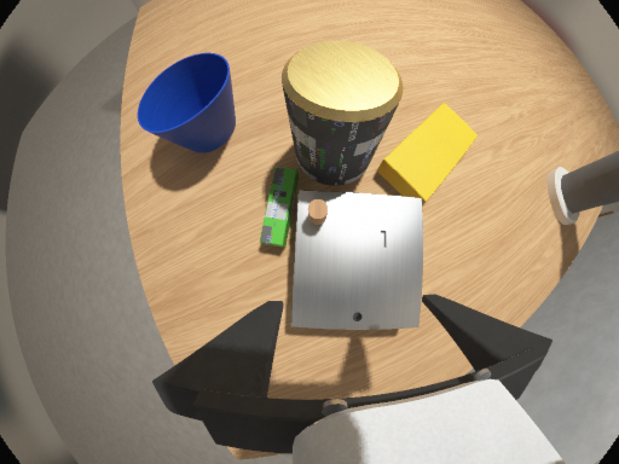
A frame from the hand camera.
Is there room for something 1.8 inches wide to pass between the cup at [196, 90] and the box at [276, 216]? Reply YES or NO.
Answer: YES
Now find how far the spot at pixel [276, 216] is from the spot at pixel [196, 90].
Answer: 7.0 inches
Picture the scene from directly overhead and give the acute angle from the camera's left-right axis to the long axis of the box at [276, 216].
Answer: 80°
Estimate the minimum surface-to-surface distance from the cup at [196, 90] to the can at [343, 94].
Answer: 2.3 inches
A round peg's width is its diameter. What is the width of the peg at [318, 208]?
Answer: 0.5 inches
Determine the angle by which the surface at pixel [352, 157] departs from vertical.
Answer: 0°
